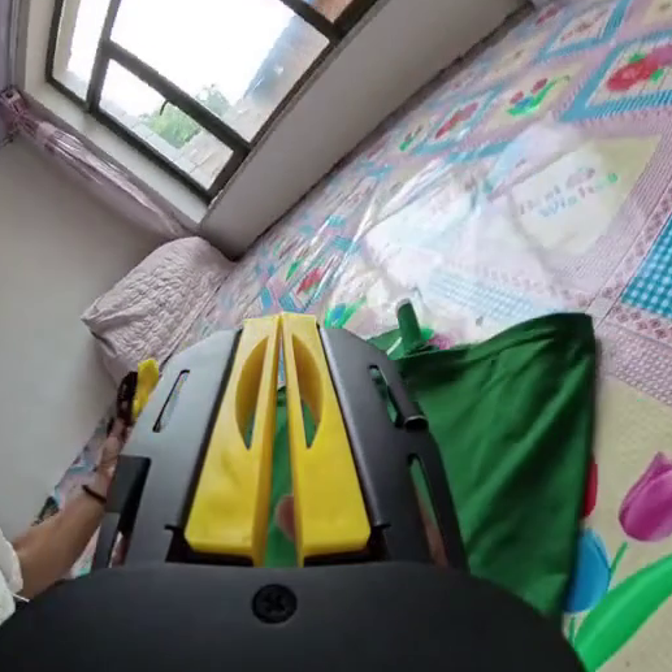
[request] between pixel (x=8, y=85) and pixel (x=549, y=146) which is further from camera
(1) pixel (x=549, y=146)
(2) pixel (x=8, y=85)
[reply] 2
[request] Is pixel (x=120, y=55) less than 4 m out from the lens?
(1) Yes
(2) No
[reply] 1
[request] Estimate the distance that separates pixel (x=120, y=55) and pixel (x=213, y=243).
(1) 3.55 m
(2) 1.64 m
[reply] 2
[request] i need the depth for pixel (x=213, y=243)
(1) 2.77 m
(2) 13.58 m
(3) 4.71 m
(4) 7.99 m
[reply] 1
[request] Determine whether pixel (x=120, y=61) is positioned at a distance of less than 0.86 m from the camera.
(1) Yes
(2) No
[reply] 2
